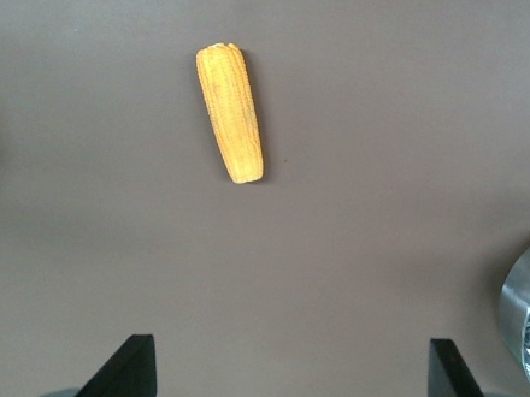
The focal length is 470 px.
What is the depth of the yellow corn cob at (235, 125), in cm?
50.7
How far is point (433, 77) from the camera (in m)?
0.54
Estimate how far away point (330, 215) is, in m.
0.57
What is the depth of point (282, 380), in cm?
62.0
